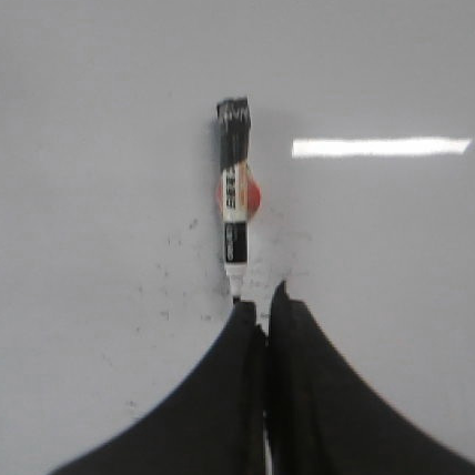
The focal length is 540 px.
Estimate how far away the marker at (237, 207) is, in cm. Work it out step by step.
Actual span ≈ 12.0 cm
Edge pixels: (232, 99), (241, 289)
Span in pixels = √((241 − 232)² + (289 − 99)²) = 190 px
Distance from the camera = focal length × actual span ÷ span in pixels = 540 × 12.0 ÷ 190 = 34.1 cm
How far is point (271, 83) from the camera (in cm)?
36.1
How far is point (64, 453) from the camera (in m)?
0.383
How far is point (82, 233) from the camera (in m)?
0.368
